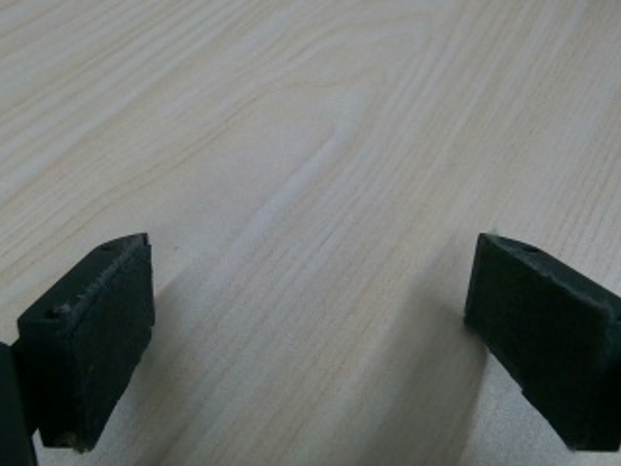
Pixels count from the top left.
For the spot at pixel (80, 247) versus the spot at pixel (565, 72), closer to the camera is the spot at pixel (80, 247).
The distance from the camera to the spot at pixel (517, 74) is 15.2 cm.
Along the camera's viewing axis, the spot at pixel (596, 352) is 6.5 cm out.
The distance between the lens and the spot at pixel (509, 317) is 8.3 cm.
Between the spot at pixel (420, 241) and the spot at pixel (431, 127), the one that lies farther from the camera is the spot at pixel (431, 127).
